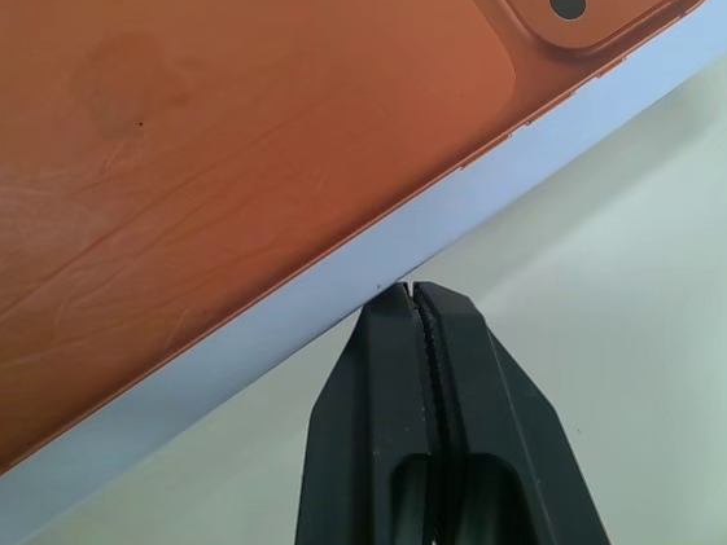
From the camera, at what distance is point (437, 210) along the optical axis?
3.45 inches

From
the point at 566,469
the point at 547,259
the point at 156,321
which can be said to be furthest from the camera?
the point at 547,259

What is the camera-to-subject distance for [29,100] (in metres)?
0.09

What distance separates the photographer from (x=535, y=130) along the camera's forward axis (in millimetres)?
89

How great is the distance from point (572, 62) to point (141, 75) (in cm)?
8.4

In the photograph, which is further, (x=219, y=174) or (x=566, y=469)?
(x=219, y=174)

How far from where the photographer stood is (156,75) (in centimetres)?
9.4

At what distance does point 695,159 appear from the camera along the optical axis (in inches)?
5.67

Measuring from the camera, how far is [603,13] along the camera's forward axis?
100 millimetres

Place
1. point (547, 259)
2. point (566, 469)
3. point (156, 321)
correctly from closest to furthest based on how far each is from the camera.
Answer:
point (566, 469) → point (156, 321) → point (547, 259)

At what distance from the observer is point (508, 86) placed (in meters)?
0.10

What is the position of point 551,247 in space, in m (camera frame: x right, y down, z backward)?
(0.050, -0.007, -0.135)

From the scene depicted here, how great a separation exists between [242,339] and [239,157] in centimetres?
3.5

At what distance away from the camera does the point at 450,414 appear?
6.5 cm

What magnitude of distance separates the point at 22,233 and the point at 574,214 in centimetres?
12.6

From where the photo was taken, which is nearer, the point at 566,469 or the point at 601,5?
the point at 566,469

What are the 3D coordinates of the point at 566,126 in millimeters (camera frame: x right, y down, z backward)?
(36, -26, -90)

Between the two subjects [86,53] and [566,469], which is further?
[86,53]

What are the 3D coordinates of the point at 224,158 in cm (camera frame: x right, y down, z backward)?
(-2.6, -2.1, -9.5)

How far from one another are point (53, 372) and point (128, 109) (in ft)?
0.16

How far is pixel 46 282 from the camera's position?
0.292 feet

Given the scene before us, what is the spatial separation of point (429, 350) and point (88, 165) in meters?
0.07
